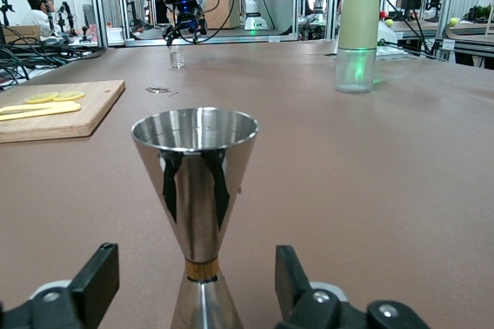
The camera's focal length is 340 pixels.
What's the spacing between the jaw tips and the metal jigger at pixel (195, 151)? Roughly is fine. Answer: About 83 millimeters straight-line.
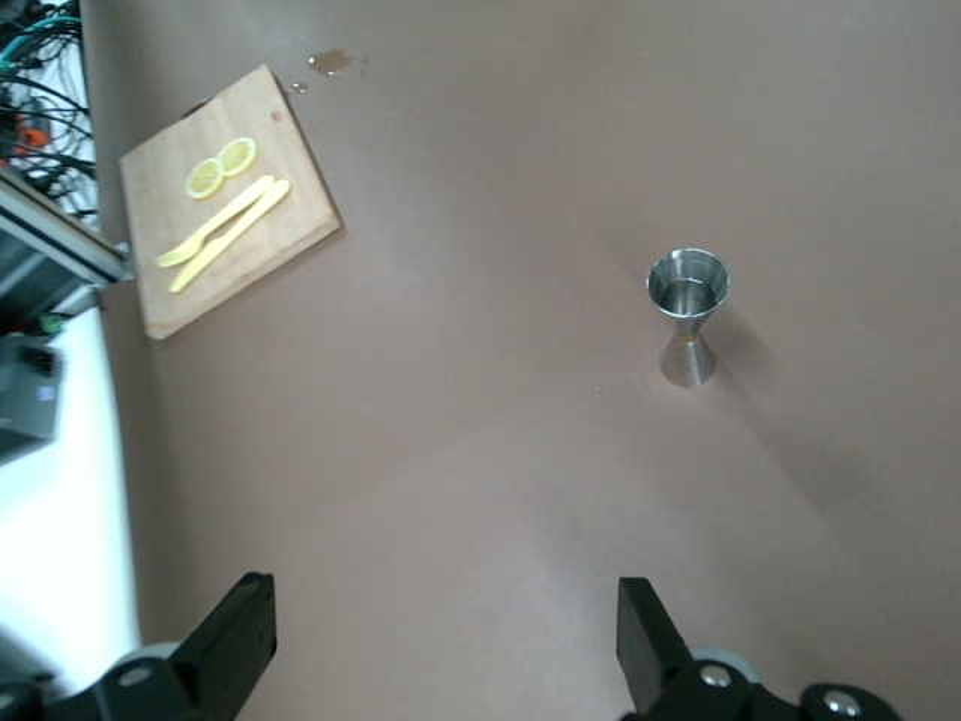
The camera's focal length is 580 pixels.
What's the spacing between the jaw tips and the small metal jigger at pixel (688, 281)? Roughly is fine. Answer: About 272 millimeters straight-line.
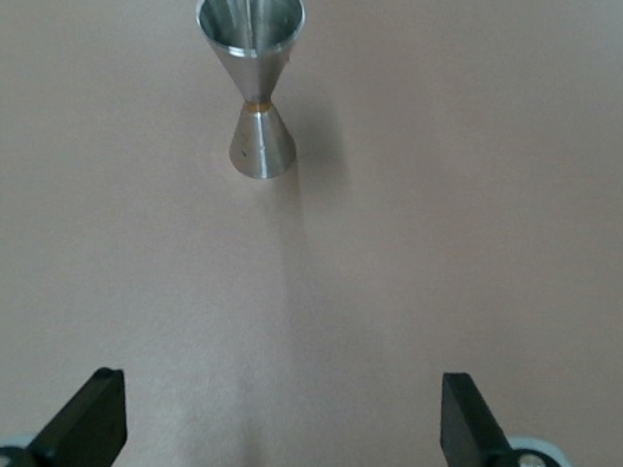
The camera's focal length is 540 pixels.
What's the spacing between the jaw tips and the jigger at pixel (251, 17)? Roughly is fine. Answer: About 165 millimeters straight-line.
